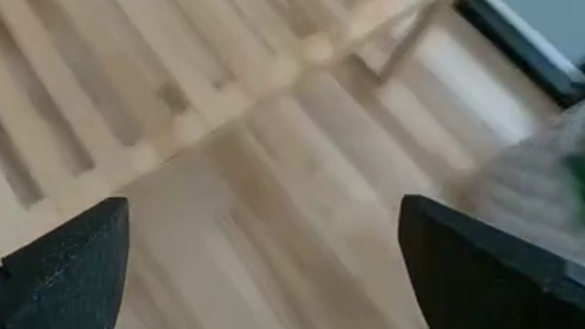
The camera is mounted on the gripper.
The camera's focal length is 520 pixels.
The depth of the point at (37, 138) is 24.0 cm.
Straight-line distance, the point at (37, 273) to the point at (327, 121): 39.3 cm.
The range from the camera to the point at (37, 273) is 6.7 cm.
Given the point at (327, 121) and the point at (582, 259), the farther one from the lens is the point at (327, 121).
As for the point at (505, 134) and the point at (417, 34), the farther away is the point at (505, 134).
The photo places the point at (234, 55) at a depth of 26.9 cm.
